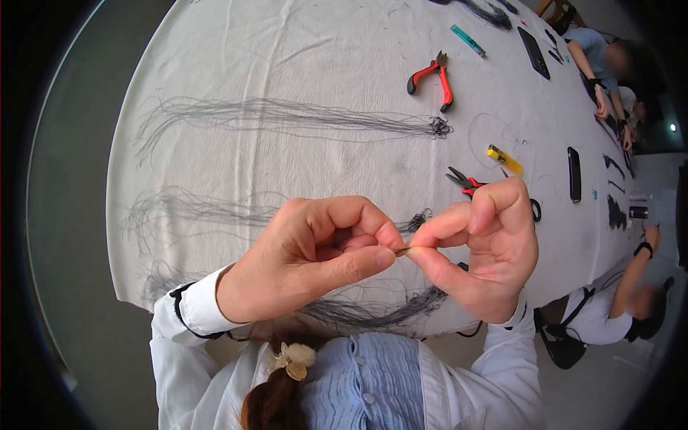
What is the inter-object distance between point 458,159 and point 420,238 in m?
0.210

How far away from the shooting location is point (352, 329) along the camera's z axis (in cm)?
27.1

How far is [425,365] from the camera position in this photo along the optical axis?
194mm

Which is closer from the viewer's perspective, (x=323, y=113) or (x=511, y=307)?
(x=511, y=307)

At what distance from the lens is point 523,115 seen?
307 millimetres

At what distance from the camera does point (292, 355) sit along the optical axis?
172mm

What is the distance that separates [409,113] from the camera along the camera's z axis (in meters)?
0.270

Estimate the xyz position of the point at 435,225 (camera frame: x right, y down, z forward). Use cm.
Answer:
(4.5, 0.5, 12.6)

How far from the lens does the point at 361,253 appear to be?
0.390 ft

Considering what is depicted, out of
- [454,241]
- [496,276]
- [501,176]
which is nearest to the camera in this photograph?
[496,276]

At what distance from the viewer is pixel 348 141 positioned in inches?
10.20

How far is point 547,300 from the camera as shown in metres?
0.352

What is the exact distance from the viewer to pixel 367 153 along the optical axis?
0.264 meters

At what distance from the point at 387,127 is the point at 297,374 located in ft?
0.964

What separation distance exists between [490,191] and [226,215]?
0.896 feet

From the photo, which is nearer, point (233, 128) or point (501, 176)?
point (233, 128)

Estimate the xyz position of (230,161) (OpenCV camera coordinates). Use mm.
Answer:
(-162, -70, 237)

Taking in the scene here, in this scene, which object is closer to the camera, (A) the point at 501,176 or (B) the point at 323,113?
(B) the point at 323,113

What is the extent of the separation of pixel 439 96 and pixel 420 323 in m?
0.337

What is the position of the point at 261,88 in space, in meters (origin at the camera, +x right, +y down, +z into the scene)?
(-0.130, -0.171, 0.235)

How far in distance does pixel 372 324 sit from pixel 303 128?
10.69 inches

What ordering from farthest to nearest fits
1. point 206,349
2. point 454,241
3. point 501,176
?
point 501,176 > point 206,349 > point 454,241

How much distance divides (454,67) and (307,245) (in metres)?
0.361
